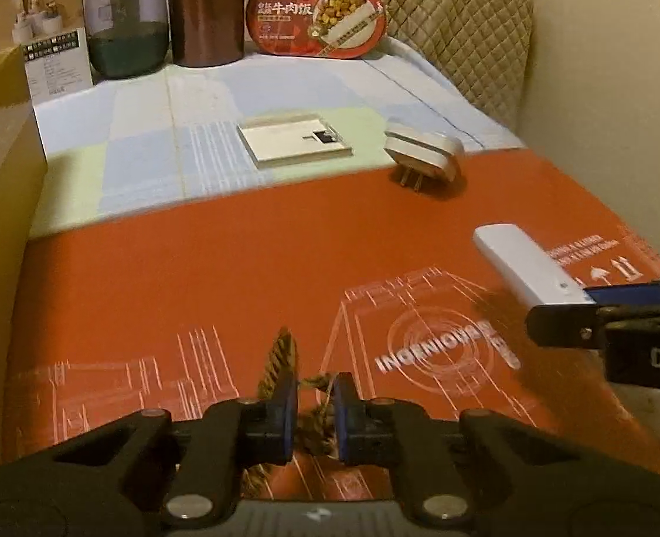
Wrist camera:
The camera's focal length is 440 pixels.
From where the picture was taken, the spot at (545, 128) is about 919 millimeters away.
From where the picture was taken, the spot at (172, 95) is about 482 millimeters away.
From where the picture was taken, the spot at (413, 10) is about 678 millimeters away.
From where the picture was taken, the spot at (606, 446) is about 191 millimeters away.
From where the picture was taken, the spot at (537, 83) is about 893 millimeters away.
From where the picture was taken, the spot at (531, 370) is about 229 millimeters away.
